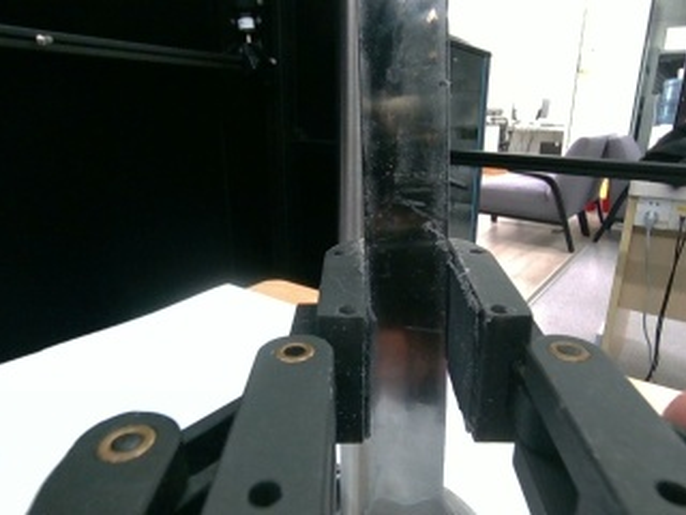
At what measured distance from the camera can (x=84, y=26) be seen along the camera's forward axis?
111.0 centimetres

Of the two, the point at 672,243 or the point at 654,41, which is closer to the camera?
the point at 672,243

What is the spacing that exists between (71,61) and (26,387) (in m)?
0.95

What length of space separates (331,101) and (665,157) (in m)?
1.07

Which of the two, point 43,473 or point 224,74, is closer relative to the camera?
point 43,473

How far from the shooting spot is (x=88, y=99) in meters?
1.14

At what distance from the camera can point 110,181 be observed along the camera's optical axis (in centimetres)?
120.5

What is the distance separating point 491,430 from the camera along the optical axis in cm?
7.9

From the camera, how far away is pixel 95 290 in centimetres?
121.9

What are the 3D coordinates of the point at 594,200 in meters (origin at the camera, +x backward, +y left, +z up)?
(-3.665, -2.047, 0.460)

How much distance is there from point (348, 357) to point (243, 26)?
4.954ft

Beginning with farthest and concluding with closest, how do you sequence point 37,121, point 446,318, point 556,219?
point 556,219
point 37,121
point 446,318

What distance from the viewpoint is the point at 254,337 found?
496 millimetres

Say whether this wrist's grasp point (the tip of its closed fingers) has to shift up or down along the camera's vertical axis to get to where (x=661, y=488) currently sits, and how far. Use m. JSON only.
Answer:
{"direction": "down", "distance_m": 0.018}

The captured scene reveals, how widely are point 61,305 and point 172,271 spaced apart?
1.029 ft

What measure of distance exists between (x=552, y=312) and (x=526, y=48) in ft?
11.35

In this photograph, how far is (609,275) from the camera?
2825mm

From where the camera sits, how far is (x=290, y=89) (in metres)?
1.55

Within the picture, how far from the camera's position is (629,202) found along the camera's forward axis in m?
1.37

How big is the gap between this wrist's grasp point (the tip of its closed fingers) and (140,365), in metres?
0.41

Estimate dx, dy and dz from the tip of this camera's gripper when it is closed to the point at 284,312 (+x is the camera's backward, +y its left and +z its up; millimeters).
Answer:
(-445, 84, -58)

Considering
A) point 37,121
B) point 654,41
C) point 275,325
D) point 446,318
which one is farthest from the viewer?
point 654,41

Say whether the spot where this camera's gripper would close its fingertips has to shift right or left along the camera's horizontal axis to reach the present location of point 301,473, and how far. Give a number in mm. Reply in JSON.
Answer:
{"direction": "left", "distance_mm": 20}

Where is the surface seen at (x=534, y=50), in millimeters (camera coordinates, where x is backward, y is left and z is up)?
(-4635, -1962, 2113)

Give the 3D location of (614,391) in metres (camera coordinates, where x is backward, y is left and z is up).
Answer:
(-0.061, -0.037, -0.018)

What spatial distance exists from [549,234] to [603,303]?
5.168 feet

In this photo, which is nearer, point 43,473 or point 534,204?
point 43,473
